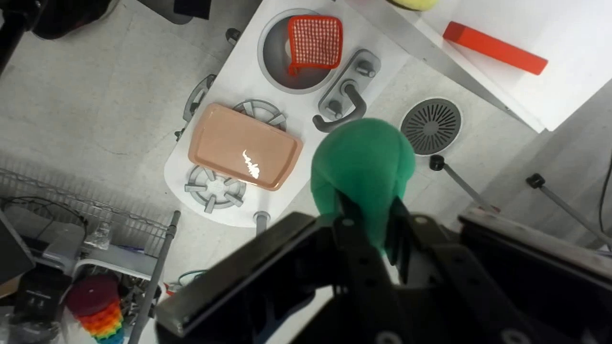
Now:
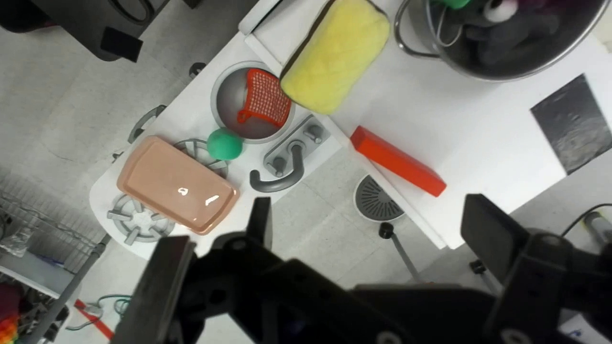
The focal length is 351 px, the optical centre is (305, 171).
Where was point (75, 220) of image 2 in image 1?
[142, 209]
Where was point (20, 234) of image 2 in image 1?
[101, 230]
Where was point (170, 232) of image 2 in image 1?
[243, 194]
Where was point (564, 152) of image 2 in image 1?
out of view
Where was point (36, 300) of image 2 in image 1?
[130, 284]
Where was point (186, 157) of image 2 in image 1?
[246, 118]
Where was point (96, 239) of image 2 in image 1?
[166, 222]
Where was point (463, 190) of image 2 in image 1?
[558, 67]
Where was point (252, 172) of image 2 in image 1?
[315, 117]
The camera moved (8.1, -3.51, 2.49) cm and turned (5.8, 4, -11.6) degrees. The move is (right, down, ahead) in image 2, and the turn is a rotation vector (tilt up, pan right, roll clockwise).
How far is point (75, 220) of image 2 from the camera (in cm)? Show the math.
Same point in image 1: (142, 209)
Lens distortion: small
Corrected for the turn = (142, 209) rotated by (-5.8, -4, 11.6) degrees = (101, 209)
Shift in x = 101 - 75 = 26 px
Pixels from centre = 101 - 305 = -204 px
Depth = (focal length * move right - pixels from centre * move ahead) / shift = (351 * 8.1 - (-204) * 2.49) / 26 = (2843.1 - (-507.96)) / 26 = 3351.06 / 26 = 128.9 cm
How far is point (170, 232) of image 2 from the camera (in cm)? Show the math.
Same point in image 1: (243, 194)
Lens distortion: small
Corrected for the turn = (243, 194) rotated by (-5.8, -4, 11.6) degrees = (210, 215)
Shift in x = 210 - 170 = 40 px
Pixels from centre = 210 - 305 = -95 px
Depth = (focal length * move right - pixels from centre * move ahead) / shift = (351 * 8.1 - (-95) * 2.49) / 40 = (2843.1 - (-236.55)) / 40 = 3079.65 / 40 = 77.0 cm
